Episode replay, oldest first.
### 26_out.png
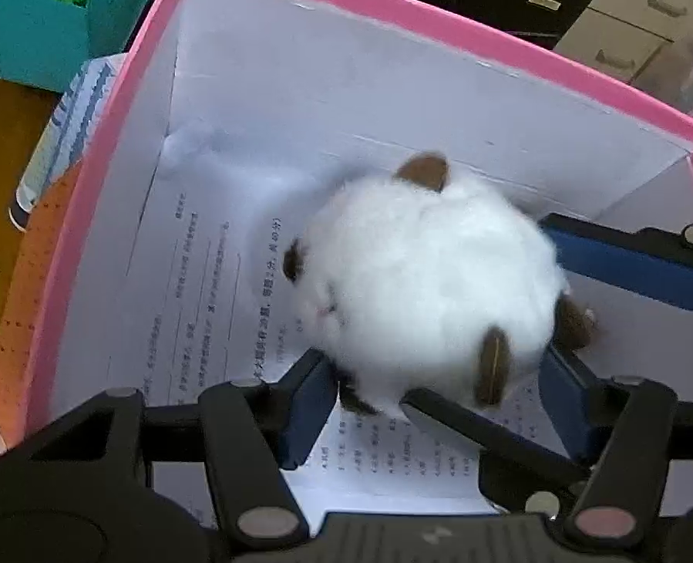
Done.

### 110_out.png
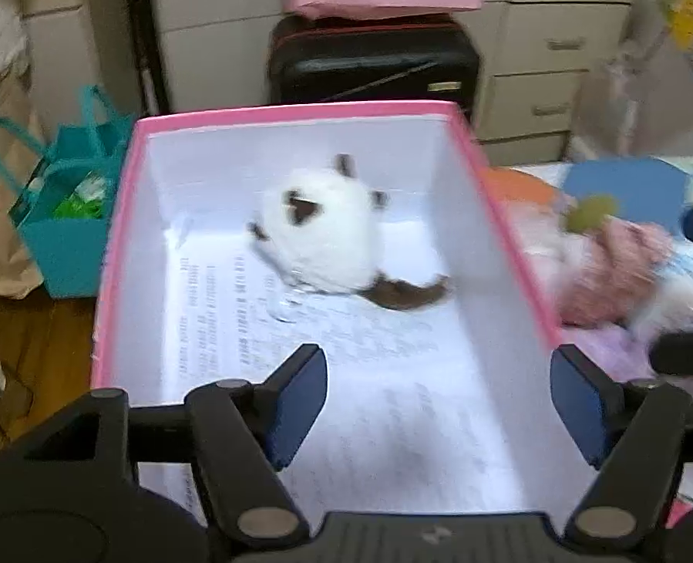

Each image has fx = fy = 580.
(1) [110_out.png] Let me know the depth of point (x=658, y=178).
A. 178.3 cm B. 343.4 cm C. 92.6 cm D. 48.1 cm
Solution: D
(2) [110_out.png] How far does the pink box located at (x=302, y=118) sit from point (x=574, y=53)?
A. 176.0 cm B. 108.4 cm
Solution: B
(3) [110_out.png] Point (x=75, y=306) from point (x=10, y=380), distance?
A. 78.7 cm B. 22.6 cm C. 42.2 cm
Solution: B
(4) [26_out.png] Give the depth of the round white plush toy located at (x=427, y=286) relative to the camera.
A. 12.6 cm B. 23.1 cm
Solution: A
